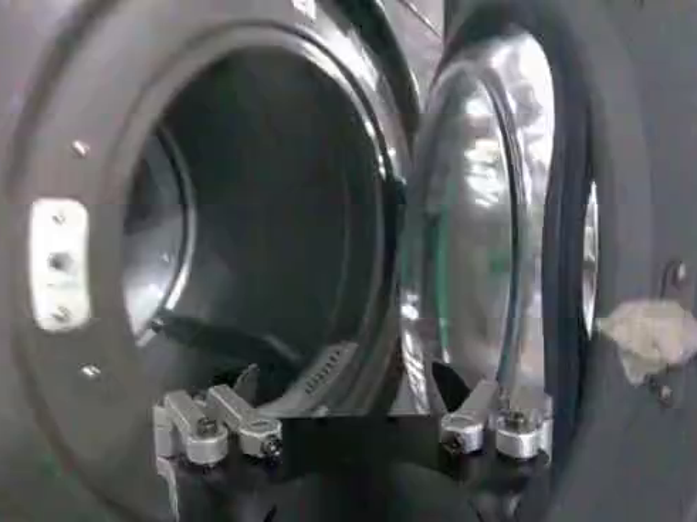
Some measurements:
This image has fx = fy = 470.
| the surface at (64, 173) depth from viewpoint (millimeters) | 304 |
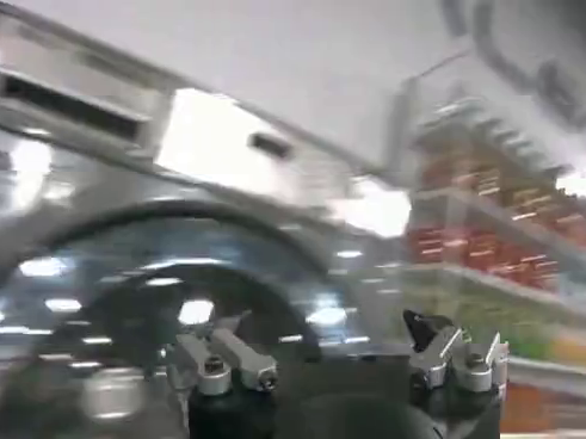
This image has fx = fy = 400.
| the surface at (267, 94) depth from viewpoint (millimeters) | 1570 |
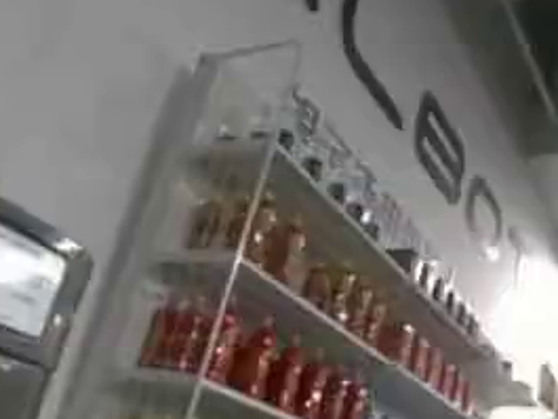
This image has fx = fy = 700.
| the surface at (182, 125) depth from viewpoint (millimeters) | 2059 |
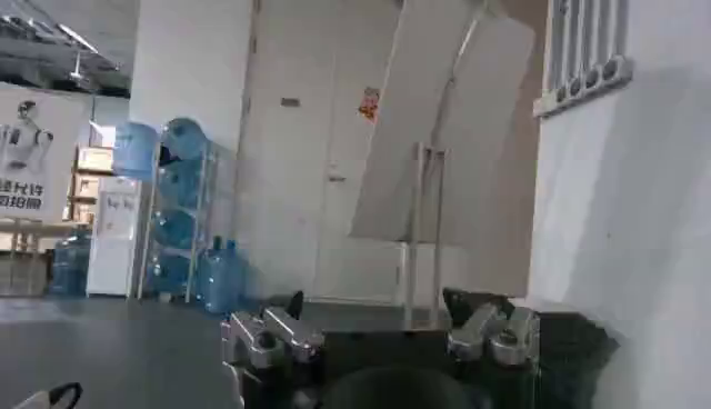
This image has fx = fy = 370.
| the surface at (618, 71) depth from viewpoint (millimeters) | 1385 |
